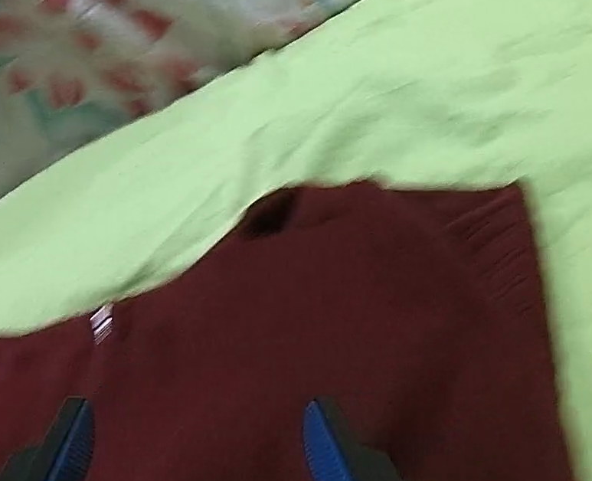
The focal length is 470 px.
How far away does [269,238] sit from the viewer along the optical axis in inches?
9.84

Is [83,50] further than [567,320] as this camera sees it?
Yes

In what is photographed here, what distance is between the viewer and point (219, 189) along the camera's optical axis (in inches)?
13.27

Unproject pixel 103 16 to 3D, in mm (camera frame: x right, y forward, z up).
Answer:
(-171, 384, 219)

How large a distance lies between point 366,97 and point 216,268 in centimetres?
15.2

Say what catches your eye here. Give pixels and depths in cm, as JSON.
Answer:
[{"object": "green sheet", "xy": [509, 49], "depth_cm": 27.1}]

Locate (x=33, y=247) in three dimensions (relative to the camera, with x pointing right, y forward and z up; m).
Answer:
(-0.255, 0.408, -0.003)

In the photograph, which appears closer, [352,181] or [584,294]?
[584,294]

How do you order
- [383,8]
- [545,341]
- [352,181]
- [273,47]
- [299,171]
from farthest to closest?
[273,47], [383,8], [299,171], [352,181], [545,341]

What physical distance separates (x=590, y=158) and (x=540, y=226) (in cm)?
5.2

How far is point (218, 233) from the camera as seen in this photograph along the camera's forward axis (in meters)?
0.317

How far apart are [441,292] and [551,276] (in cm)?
5.2

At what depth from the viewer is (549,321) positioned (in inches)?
6.16

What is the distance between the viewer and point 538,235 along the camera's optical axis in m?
0.197

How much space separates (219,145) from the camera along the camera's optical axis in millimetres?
366

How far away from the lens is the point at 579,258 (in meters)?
0.178

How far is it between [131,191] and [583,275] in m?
0.343

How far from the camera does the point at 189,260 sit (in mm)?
314
